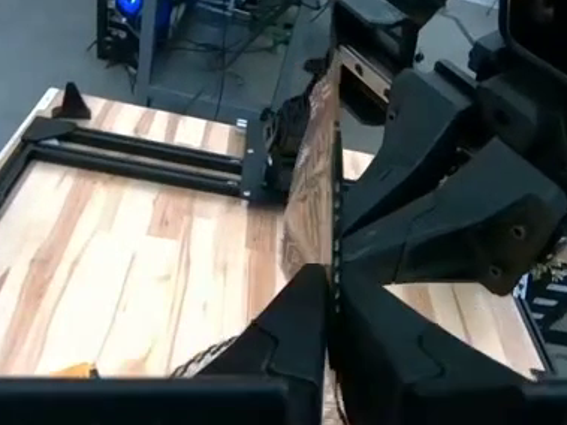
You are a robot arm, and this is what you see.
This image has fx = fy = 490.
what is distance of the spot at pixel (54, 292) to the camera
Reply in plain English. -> The z-distance from the camera to the spot at pixel (54, 292) is 54 cm.
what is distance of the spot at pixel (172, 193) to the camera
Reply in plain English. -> The z-distance from the camera to the spot at pixel (172, 193) is 71 cm.
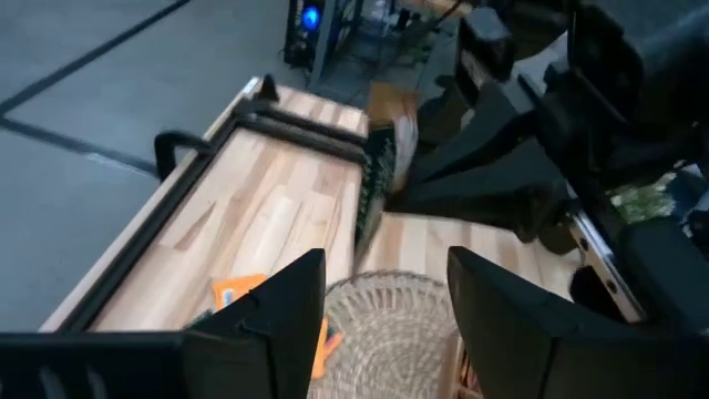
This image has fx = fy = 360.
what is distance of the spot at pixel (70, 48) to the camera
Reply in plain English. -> The z-distance from the camera to the spot at pixel (70, 48) is 211 cm.
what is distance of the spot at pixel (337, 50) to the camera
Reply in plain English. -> The z-distance from the camera to the spot at pixel (337, 50) is 252 cm.
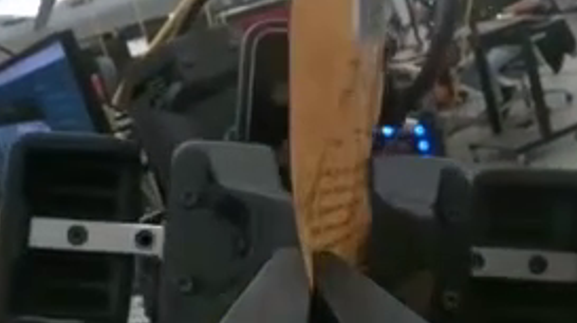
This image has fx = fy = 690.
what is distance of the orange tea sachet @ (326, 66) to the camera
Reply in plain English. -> The z-distance from the camera to the orange tea sachet @ (326, 66) is 9 cm.
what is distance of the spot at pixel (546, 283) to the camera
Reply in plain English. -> The z-distance from the camera to the spot at pixel (546, 283) is 21 cm.
